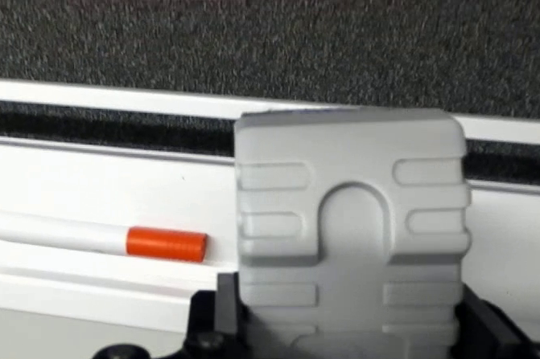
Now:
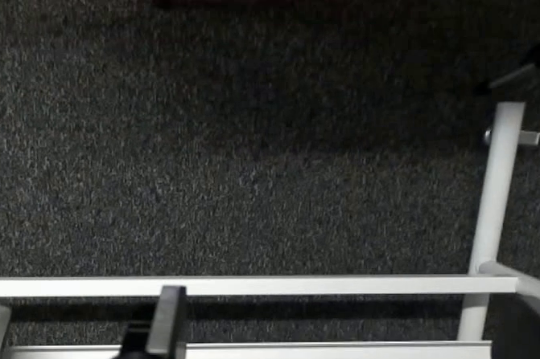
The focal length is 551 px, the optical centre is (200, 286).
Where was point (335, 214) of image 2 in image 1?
[468, 35]
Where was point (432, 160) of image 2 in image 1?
out of view
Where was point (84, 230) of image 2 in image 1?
[161, 38]
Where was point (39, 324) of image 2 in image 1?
[112, 143]
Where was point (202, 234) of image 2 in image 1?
[296, 52]
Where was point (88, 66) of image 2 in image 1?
out of view
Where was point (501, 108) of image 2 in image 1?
out of view
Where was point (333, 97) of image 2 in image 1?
out of view
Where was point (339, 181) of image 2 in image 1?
out of view
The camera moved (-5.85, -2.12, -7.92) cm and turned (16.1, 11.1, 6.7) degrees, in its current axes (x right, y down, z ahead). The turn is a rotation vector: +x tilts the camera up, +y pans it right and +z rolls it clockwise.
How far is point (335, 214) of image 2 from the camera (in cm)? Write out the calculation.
Same point in image 1: (468, 35)
Lens distortion: small
With the camera's turn undone = (468, 35) rotated by (-16.1, -11.1, -6.7) degrees = (312, 195)
Parallax in x = 312 − 335 = -23 px
Pixels from centre = 312 − 200 = 112 px
Depth = (focal length × move right − pixels from centre × move ahead) ÷ parallax = (551 × (-5.85) − 112 × (-7.92)) ÷ (-23) = (-3223.35 − (-887.04)) ÷ (-23) = -2336.31 ÷ (-23) = 101.6 cm
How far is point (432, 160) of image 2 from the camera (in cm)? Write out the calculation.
Same point in image 1: out of view, so can't triangulate
Depth ≈ 100.1 cm
